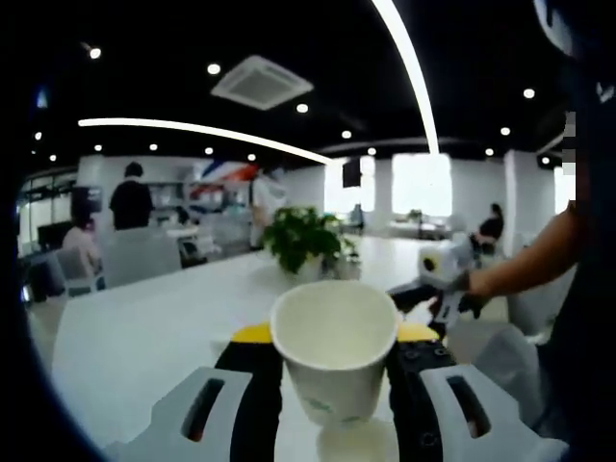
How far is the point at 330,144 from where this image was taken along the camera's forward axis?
16.874 ft

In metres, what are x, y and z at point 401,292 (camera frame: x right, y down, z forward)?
(0.141, 0.106, 0.366)

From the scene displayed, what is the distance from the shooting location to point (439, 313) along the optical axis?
0.864 ft

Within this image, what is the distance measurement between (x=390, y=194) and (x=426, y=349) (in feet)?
18.838

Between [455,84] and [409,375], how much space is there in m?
3.450

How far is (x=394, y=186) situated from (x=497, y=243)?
358.5 centimetres

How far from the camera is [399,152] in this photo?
16.784 feet

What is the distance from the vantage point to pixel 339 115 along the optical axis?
3.546m

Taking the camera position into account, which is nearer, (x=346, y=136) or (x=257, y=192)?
(x=257, y=192)

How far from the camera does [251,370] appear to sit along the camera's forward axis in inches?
2.59

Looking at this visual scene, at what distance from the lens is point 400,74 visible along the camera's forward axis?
2.022m

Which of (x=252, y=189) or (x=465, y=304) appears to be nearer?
(x=465, y=304)

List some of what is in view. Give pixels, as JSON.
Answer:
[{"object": "white paper cup", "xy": [334, 358]}]

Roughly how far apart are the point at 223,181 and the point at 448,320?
19.855 feet

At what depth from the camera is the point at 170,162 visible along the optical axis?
3708mm

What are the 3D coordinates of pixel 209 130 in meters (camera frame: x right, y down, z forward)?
(-2.160, -1.933, 2.900)

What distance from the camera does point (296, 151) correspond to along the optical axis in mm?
4975

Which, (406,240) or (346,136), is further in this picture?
(346,136)
